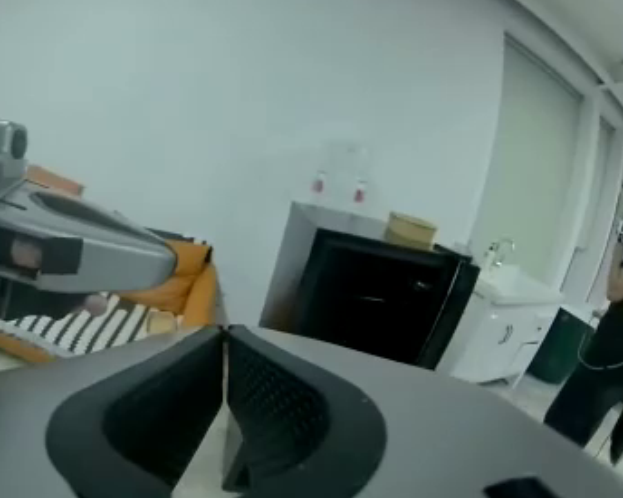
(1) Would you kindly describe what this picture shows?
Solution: A gripper's dark jaws are in the foreground of a white-walled room with an orange seat with a striped cover, a black boxy unit, a white sink cabinet and a person partly in view at the right.
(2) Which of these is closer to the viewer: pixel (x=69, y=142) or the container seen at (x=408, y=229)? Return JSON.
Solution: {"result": "container seen at (x=408, y=229)"}
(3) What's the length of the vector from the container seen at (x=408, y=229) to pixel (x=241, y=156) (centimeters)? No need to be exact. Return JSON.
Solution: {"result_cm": 92}
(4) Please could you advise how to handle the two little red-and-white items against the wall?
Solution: Gently, one at a time.
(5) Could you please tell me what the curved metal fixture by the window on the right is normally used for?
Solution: It is a faucet, normally used to run water into a sink.
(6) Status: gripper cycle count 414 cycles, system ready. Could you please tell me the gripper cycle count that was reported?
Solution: 414 cycles
